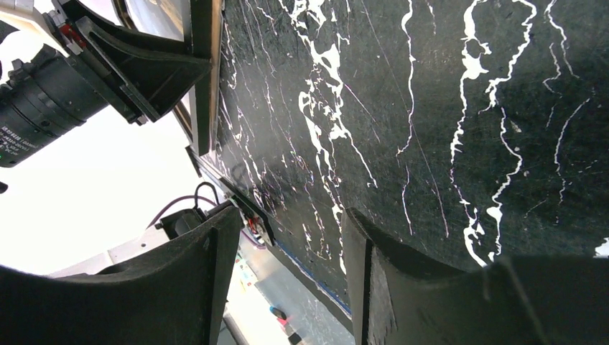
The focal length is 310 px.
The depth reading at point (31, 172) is 63.4 cm.
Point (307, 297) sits 53.2 cm from the camera.
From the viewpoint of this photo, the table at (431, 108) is 14.8 cm away.
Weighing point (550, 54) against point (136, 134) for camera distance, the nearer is point (550, 54).
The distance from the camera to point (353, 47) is 17.0 cm.
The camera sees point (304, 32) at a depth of 19.9 cm.
